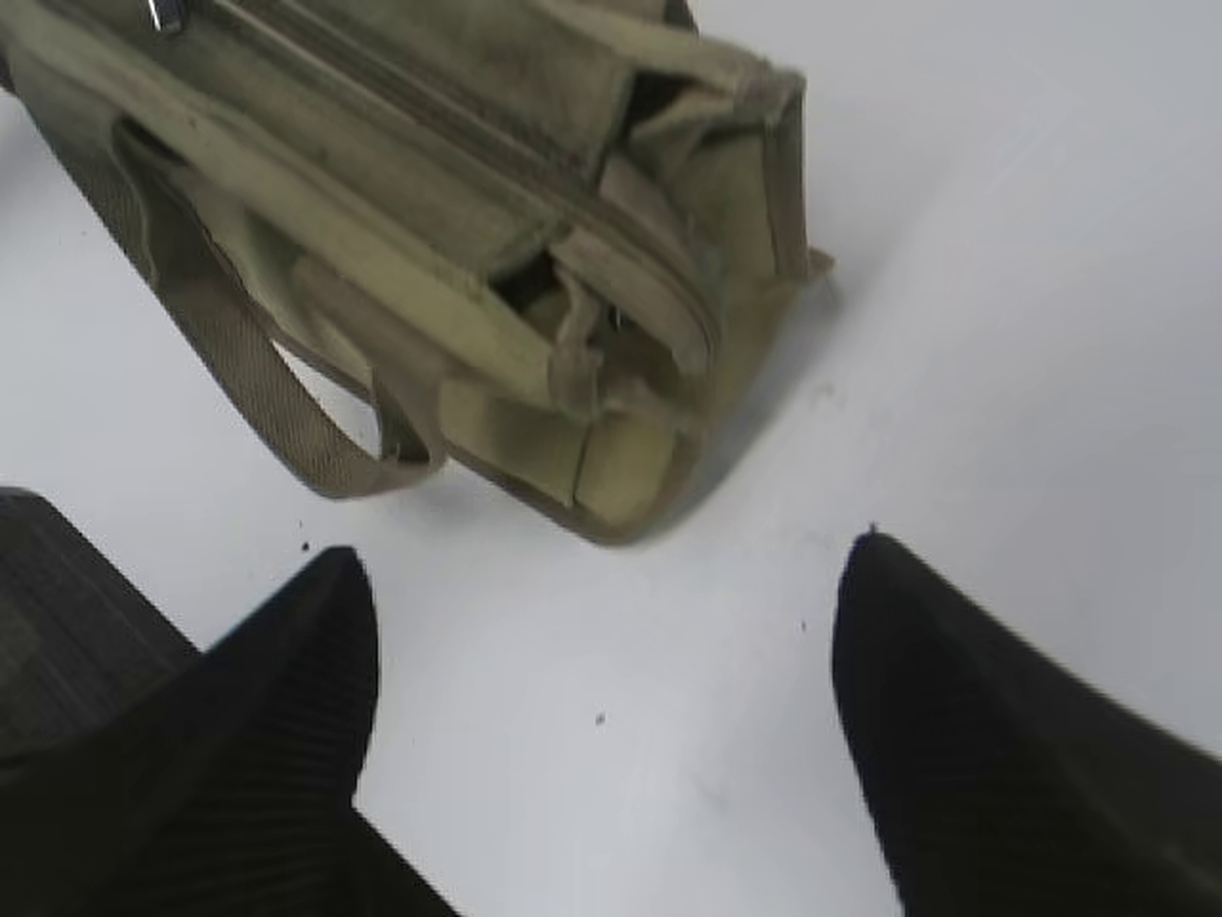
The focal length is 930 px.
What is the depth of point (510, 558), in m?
0.409
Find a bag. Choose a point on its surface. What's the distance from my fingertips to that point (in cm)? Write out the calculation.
Where the fingertips would meet: at (606, 620), depth ~ 12.1 cm
Bag: at (480, 191), depth ~ 26.2 cm
Forward = object depth - fingertip depth = 26.2 - 12.1 = 14.1 cm
Right of the fingertips ~ -3.7 cm
Down from the fingertips ~ -9.0 cm
Distance = sqrt(forward**2 + right**2 + down**2) = sqrt(14.1**2 + (-3.7)**2 + (-9.0)**2) = 17.1 cm
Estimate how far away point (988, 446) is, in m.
0.389
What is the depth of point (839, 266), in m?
0.432
